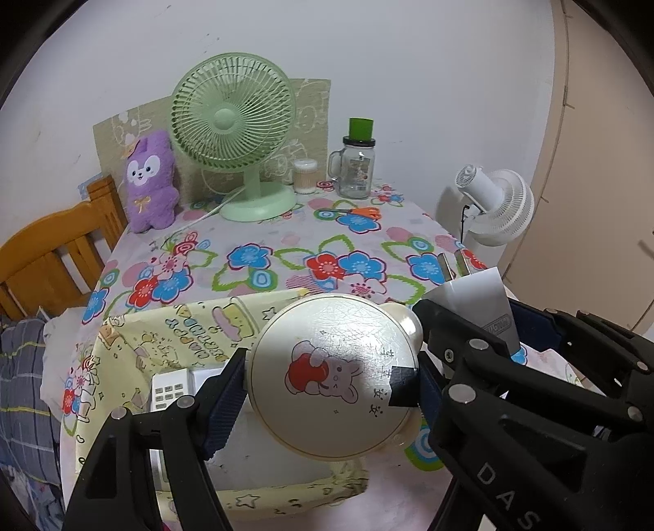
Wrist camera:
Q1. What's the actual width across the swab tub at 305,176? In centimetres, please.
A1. 6.0 centimetres

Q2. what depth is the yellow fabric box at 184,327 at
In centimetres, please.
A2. 18.3 centimetres

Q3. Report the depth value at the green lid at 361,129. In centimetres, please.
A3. 45.0 centimetres

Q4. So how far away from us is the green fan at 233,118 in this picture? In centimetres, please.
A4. 29.2 centimetres

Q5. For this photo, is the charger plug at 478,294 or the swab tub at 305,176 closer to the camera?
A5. the charger plug

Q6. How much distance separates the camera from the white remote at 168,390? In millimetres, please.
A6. 187 millimetres

